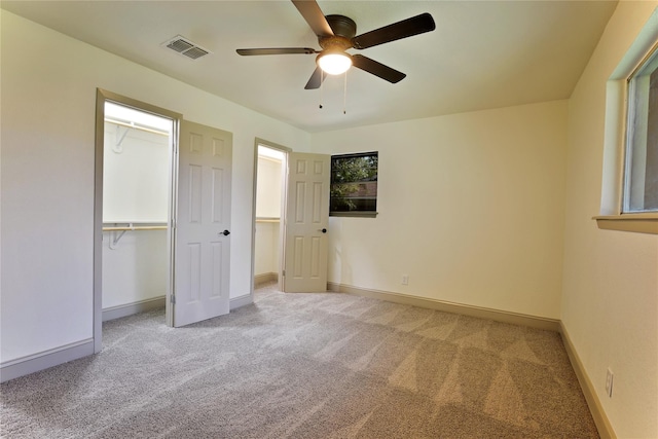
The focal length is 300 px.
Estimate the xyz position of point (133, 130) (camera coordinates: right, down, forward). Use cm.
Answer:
(-229, -104, 351)

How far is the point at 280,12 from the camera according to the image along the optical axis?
6.54ft

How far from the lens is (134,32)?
90.1 inches

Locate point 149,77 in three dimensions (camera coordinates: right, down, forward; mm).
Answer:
(-1725, -1364, 2893)

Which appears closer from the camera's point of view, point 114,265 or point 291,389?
point 291,389

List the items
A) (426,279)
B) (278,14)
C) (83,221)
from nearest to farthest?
1. (278,14)
2. (83,221)
3. (426,279)

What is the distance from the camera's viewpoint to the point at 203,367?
7.70ft

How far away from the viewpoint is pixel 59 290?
2.36 metres

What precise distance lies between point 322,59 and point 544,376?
290 centimetres

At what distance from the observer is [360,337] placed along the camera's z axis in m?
2.99

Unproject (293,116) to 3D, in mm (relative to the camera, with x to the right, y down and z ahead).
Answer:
(-493, -1429, 4180)

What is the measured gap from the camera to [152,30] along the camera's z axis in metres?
2.26

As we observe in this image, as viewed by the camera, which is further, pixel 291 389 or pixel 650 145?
pixel 291 389

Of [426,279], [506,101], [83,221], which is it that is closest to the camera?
[83,221]

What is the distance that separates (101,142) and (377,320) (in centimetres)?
325

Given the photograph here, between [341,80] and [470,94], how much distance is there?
141cm

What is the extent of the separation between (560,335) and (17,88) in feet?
16.9

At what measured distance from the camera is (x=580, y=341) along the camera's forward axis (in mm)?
2363

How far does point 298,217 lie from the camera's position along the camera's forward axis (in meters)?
4.69

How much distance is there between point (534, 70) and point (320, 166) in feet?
9.52

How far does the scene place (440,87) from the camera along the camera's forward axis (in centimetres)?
308

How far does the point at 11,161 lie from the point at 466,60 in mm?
3527

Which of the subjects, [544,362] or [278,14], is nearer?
[278,14]
